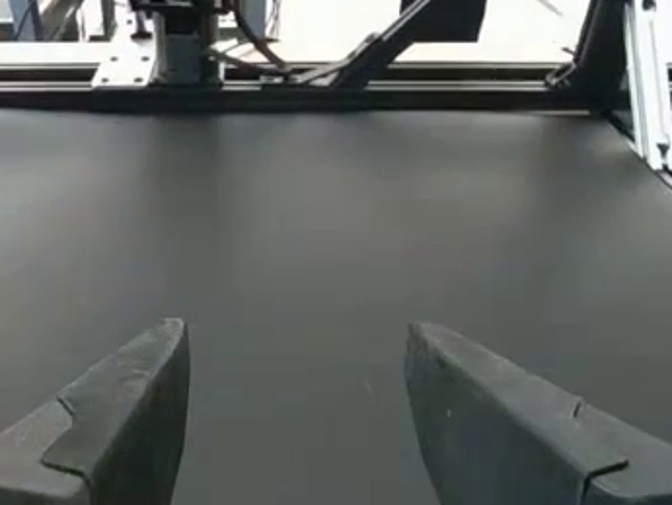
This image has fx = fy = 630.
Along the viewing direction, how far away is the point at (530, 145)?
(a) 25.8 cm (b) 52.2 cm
b
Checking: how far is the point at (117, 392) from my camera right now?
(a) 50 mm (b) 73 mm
b
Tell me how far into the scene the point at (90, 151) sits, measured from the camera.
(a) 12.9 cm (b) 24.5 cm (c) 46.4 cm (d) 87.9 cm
c
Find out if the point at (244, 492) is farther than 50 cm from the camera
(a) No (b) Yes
a
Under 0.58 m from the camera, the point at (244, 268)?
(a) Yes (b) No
a
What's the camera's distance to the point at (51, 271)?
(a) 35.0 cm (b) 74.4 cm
a
